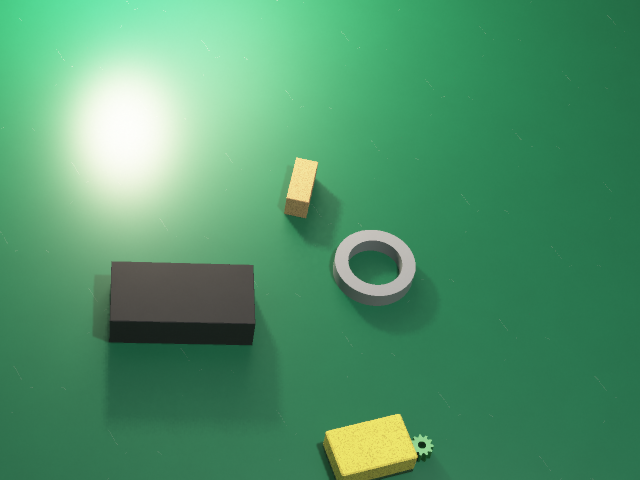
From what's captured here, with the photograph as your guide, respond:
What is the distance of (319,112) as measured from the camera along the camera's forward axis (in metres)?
2.490

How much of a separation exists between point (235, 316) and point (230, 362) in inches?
2.57

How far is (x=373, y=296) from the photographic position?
2273mm

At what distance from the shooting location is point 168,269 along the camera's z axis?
2.223m

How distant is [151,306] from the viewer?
7.168ft

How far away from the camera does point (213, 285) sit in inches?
87.25

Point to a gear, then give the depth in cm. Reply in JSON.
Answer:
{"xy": [422, 447], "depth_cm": 216.0}

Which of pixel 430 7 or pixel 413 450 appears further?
pixel 430 7

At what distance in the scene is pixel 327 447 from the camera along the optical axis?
83.65 inches

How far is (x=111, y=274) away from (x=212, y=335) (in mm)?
157

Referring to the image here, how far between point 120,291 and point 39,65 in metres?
0.464

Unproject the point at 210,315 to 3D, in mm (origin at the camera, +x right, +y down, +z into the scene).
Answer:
(-144, 99, 2187)

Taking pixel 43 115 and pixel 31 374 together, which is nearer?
pixel 31 374

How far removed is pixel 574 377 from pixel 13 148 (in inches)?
33.72

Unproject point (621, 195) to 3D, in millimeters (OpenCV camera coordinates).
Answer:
(447, -66, 2461)

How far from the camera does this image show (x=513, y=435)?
2192 millimetres

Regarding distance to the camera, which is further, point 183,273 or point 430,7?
point 430,7

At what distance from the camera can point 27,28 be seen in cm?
252.4
